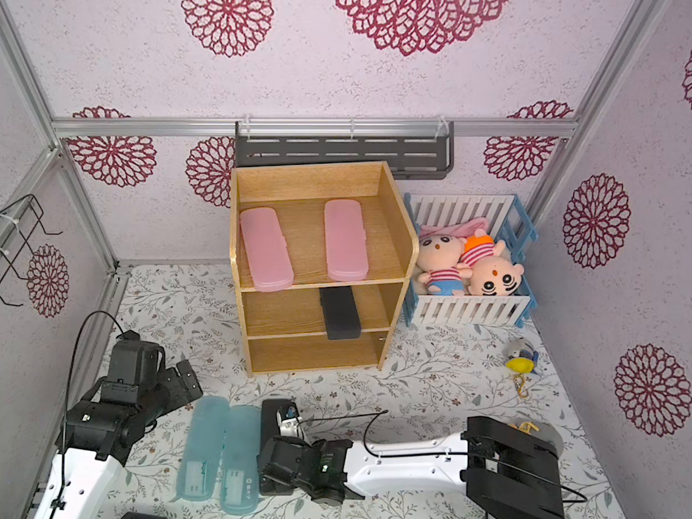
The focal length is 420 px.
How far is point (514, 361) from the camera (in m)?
0.987
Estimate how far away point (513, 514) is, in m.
0.464
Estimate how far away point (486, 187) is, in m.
1.110
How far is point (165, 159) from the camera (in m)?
1.029
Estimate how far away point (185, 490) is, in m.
0.824
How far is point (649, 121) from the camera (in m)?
0.797
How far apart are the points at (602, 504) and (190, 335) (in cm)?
95.4
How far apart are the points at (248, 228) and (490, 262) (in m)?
0.621
